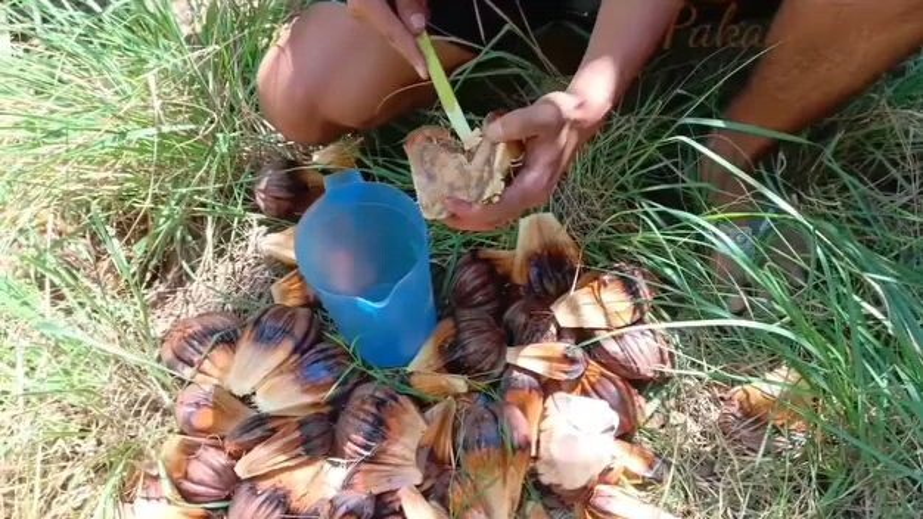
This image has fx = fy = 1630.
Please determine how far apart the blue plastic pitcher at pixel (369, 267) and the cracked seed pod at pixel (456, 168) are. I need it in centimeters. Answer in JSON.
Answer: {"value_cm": 25}
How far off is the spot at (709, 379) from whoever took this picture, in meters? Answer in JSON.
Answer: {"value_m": 1.58}
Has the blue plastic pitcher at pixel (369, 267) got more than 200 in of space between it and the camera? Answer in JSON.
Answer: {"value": false}
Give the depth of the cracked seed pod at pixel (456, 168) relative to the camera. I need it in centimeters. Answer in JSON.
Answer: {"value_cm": 142}
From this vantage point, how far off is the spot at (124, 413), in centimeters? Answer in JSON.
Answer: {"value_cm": 160}
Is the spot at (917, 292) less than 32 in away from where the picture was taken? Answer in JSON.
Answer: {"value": false}
